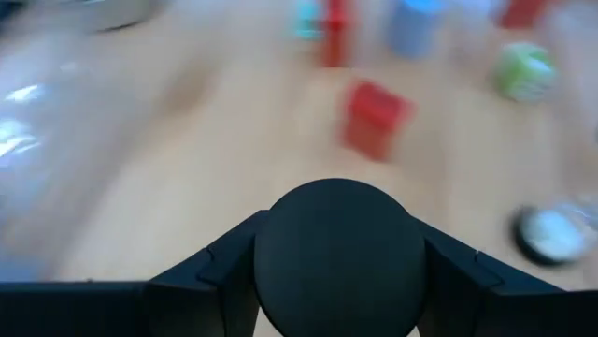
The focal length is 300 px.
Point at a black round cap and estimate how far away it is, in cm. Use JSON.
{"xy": [341, 251], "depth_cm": 7.7}
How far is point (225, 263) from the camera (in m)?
0.067
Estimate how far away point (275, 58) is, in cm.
33.0
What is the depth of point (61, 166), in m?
0.270
